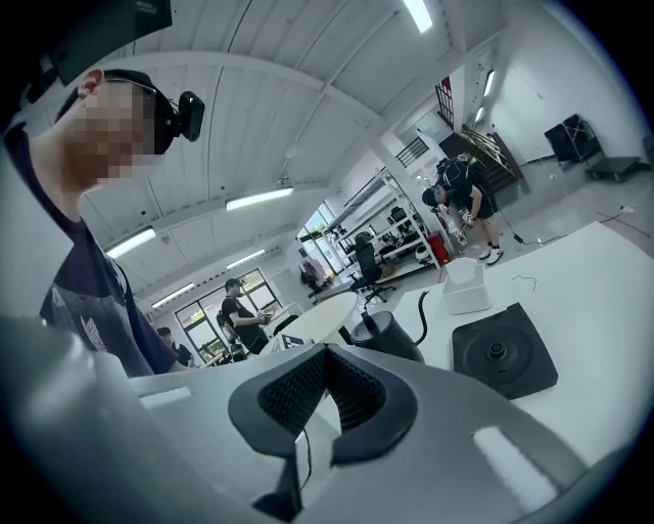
nearer item, the surface at [379, 153] vs the surface at [311, 188]: surface at [379, 153]
the surface at [309, 232] depth value (feet): 15.5
measured distance the surface at [218, 300] to the surface at [367, 244] (feet): 15.6
closer to viewer the surface at [218, 300] vs the surface at [367, 244]: surface at [367, 244]
the surface at [290, 218] camera depth (feet): 14.1
d(the surface at [309, 232], the surface at [379, 153]) (feet): 9.7
depth of the surface at [290, 207] (feet): 12.0
